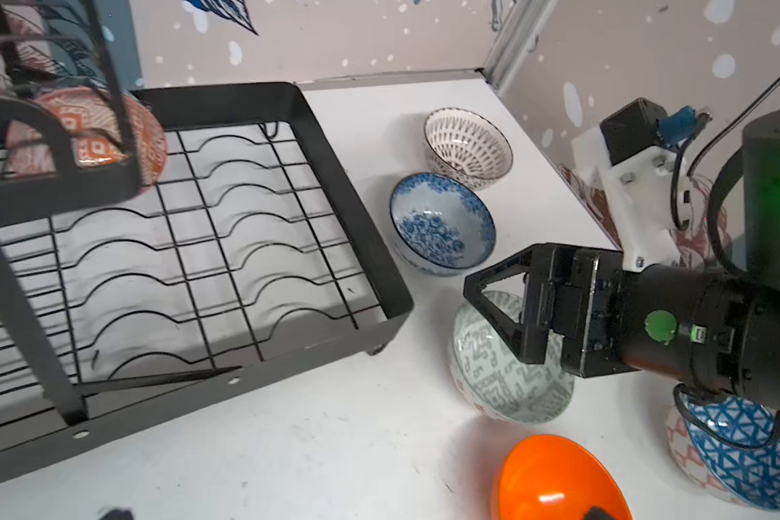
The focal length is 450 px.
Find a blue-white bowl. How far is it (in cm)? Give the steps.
Location: (445, 233)
Endpoints: (393, 225), (493, 225)
Size in pixels = 493 - 393 = 100 px
True size ≈ 10.8 cm
Depth = focal length * true size / size in pixels = 450 * 10.8 / 100 = 48.6 cm
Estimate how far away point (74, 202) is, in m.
0.149
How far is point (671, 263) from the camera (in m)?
0.267
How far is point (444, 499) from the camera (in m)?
0.372
